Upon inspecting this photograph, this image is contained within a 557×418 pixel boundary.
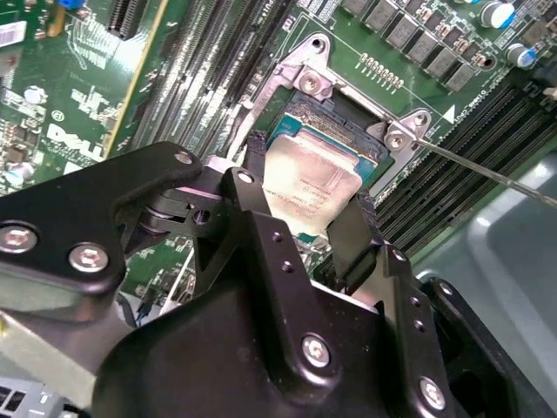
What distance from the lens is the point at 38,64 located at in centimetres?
14.3

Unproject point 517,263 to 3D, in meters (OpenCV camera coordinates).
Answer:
(0.108, 0.025, 0.153)

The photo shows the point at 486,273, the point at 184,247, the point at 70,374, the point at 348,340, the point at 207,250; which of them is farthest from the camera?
the point at 184,247

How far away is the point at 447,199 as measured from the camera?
0.174m

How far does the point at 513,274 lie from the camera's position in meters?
0.152

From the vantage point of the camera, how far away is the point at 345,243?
14.1cm

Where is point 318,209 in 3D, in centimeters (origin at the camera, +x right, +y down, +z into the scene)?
(1.9, 0.1, 15.4)

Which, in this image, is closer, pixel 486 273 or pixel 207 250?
pixel 207 250

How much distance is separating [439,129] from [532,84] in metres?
0.036

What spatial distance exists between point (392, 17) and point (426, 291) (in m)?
0.097

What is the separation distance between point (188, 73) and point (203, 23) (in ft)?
0.066

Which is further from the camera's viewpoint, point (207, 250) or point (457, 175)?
point (457, 175)

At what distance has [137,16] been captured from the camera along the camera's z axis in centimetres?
12.7

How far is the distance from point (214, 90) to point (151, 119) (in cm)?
3.2

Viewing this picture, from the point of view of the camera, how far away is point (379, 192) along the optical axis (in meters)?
0.173

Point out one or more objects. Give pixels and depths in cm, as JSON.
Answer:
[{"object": "cpu", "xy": [318, 170], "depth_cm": 14.2}, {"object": "thin locking lever", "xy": [487, 172], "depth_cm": 11.6}]

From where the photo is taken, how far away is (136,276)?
21.6 cm

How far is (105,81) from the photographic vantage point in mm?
146
